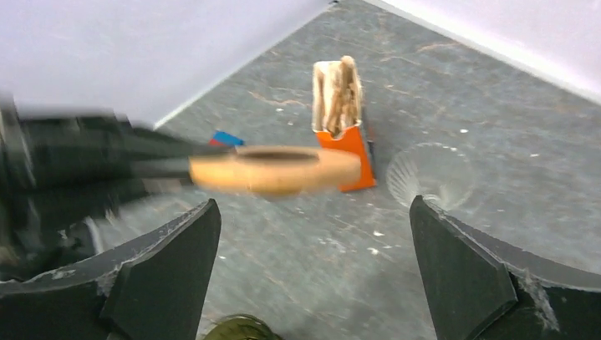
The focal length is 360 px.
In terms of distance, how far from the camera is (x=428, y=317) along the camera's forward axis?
0.40 meters

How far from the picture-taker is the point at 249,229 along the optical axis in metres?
0.54

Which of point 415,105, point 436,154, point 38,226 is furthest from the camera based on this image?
point 415,105

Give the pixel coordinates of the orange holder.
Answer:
[367, 174]

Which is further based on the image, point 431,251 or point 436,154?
point 436,154

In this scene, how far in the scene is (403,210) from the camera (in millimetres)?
481

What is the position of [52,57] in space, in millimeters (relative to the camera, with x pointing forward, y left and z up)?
(669, 448, 204)

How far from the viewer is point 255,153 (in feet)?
0.84

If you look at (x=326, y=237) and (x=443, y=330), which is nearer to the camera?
(x=443, y=330)

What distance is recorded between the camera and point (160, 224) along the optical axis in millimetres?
609

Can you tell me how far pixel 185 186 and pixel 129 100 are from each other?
64.0 cm

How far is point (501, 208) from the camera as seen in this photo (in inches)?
17.25

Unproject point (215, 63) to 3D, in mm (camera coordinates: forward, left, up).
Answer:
(834, 194, 243)

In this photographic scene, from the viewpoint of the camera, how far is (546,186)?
0.43 metres

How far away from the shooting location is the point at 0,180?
182 millimetres

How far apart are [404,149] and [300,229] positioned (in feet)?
0.64

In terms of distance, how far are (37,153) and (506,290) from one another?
0.676 ft

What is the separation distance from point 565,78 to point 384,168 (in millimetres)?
300
